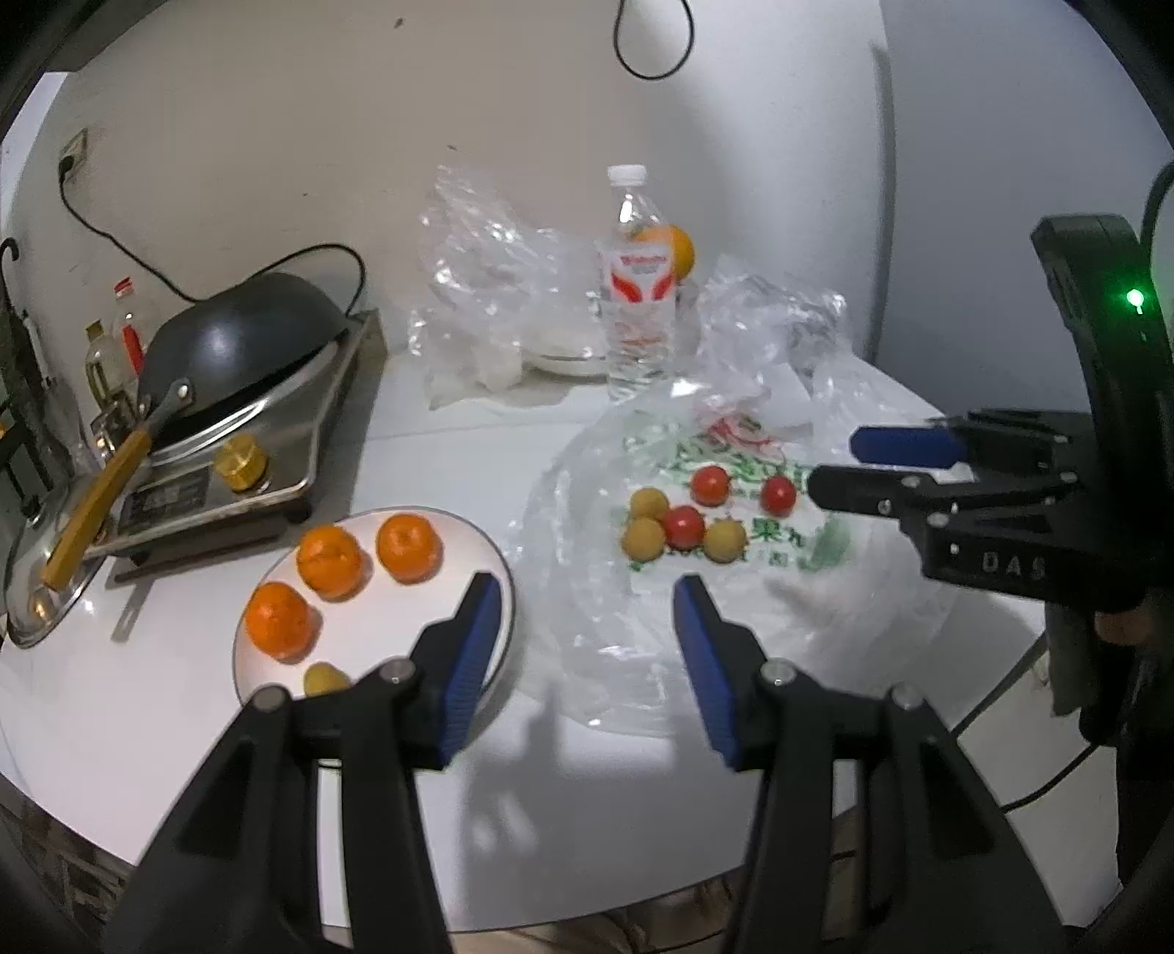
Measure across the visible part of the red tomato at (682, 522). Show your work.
Real size ≈ 2.8 cm
Edges: (678, 506), (691, 549)
Apparent size = √((691 − 678)² + (549 − 506)²) = 45 px
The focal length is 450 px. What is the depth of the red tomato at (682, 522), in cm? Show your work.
Depth = focal length × real size / apparent size = 450 × 2.8 / 45 = 28.0 cm
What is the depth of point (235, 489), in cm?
25.5
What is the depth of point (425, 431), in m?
0.429
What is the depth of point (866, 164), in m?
0.614
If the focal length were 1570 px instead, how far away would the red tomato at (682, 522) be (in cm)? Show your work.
Depth = focal length × real size / apparent size = 1570 × 2.8 / 45 = 97.7 cm
